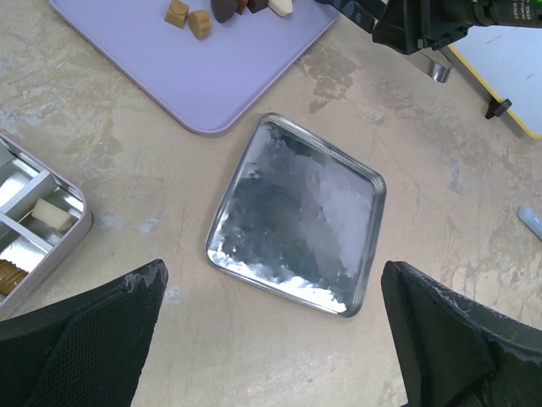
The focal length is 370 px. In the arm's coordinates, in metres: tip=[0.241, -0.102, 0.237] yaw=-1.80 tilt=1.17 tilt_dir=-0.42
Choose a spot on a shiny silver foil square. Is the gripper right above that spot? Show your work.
Shiny silver foil square: pixel (291, 241)
Spot straight below the gripper: (192, 297)
Offset right in the image: about 0.099 m
Offset up in the image: about 0.062 m
Image right, in the arm's axes = (cos(yaw), sin(yaw)) = (cos(-1.80), sin(-1.80)) = (-0.227, -0.974)
Image up, in the arm's axes = (-sin(yaw), cos(yaw)) = (0.974, -0.227)
Move = offset right * image right + offset up * image up = 0.099 * (-0.227, -0.974) + 0.062 * (0.974, -0.227) = (0.038, -0.111) m
New position = tip + move = (0.241, -0.102) + (0.038, -0.111) = (0.279, -0.213) m
Distance to move = sqrt(0.038^2 + (-0.111)^2) = 0.117 m
Lined up (within 0.02 m)? 0.117 >= 0.02, so no
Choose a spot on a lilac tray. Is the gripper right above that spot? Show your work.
Lilac tray: pixel (204, 76)
Spot straight below the gripper: (192, 297)
Offset right in the image: about -0.010 m (measured in the arm's xy plane; from this camera angle, the point appears right of the landing spot)
Offset up in the image: about 0.235 m
Image right, in the arm's axes = (cos(yaw), sin(yaw)) = (cos(-1.80), sin(-1.80)) = (-0.227, -0.974)
Image up, in the arm's axes = (-sin(yaw), cos(yaw)) = (0.974, -0.227)
Move = offset right * image right + offset up * image up = -0.010 * (-0.227, -0.974) + 0.235 * (0.974, -0.227) = (0.231, -0.044) m
New position = tip + move = (0.241, -0.102) + (0.231, -0.044) = (0.472, -0.146) m
Distance to move = sqrt(0.231^2 + (-0.044)^2) = 0.235 m
Lined up (within 0.02 m)? 0.235 >= 0.02, so no
